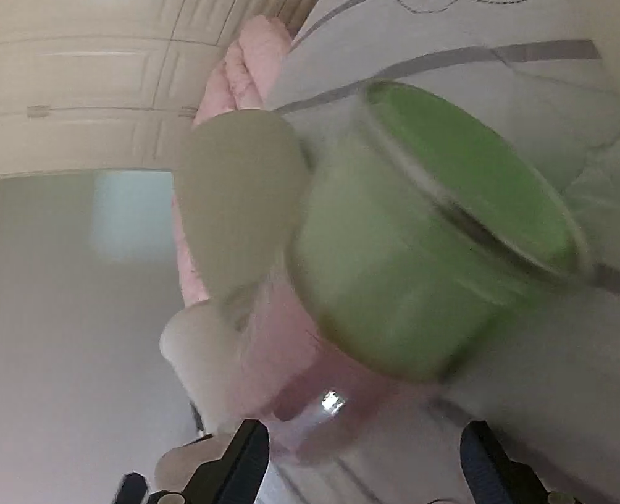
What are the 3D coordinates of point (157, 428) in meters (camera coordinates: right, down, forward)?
(-1.126, 1.179, 2.338)

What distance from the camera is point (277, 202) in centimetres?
16.9

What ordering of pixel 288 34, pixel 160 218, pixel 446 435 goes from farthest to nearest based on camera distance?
pixel 160 218 > pixel 288 34 > pixel 446 435

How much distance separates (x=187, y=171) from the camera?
18.5 cm

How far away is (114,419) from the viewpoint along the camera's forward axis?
2.23 meters

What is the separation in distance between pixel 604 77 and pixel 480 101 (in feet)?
0.14

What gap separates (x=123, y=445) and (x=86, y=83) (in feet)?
7.31

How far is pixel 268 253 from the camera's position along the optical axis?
158mm

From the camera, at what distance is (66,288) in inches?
97.46

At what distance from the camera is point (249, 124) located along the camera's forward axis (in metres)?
0.19

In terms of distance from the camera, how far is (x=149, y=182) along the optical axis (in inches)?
122.77

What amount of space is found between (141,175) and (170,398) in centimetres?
189.1

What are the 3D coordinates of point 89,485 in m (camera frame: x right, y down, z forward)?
(-1.594, 1.453, 1.926)

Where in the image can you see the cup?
(418,230)

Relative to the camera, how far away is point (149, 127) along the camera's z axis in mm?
1808

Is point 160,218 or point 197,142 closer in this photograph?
point 197,142

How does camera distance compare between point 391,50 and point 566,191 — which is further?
point 391,50

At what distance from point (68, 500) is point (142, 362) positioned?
1.18 meters
